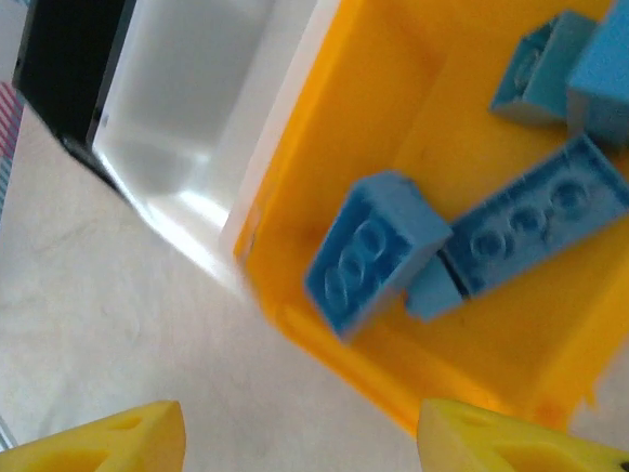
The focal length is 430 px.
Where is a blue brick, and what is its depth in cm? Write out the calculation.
Location: (374, 265)
Edges: (318, 309), (418, 191)
Size in the image = sqrt((418 - 318)^2 + (309 - 191)^2) = 155 px
Actual size ≈ 6.2 cm
Depth = focal length * actual size / size in the image = 430 * 6.2 / 155 = 17.2 cm
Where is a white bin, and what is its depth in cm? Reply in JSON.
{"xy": [195, 119], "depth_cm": 26.3}
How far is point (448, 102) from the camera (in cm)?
19.7
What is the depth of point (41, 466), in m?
0.067
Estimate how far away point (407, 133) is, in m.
0.207
